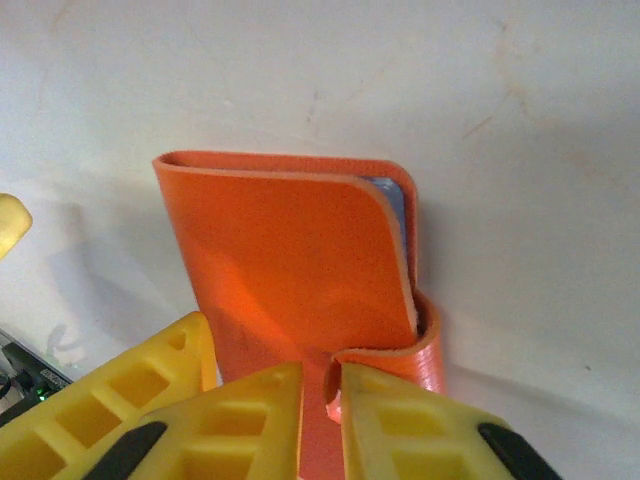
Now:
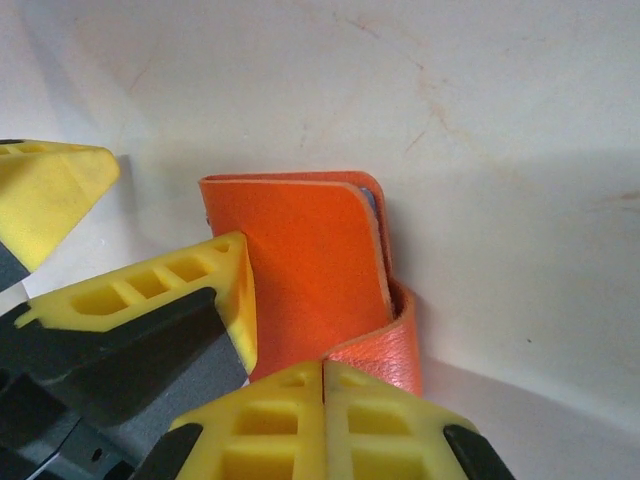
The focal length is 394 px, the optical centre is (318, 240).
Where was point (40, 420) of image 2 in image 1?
out of view
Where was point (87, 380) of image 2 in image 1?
moved
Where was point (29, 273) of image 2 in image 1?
out of view
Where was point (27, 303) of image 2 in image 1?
moved
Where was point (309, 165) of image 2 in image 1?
[317, 146]
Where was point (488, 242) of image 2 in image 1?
[557, 257]
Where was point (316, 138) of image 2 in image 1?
[331, 112]
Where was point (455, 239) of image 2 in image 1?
[512, 250]
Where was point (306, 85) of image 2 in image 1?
[322, 39]
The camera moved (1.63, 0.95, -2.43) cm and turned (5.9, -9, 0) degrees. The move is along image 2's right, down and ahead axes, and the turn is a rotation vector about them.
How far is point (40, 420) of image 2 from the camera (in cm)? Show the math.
In image 1: out of view, so can't triangulate
Depth by eye: about 7.5 cm
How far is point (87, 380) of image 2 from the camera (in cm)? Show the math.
In image 1: it moved, so can't triangulate
Depth by eye: about 7.3 cm
